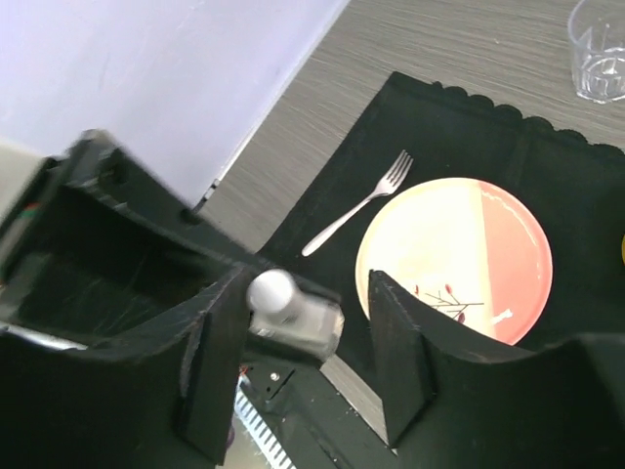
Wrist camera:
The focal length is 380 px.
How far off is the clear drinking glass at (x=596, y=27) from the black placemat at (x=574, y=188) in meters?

0.157 m

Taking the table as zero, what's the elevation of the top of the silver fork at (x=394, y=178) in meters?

0.017 m

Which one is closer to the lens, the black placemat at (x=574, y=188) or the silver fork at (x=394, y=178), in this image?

the black placemat

